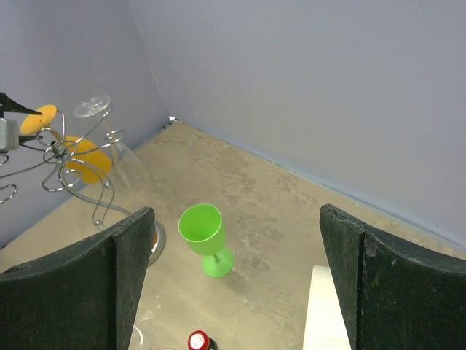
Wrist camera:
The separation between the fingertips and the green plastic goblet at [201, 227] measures 447 mm.
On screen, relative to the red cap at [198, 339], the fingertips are higher.
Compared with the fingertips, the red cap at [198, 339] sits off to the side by 66 mm left.
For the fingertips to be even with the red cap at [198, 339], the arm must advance 8 mm.
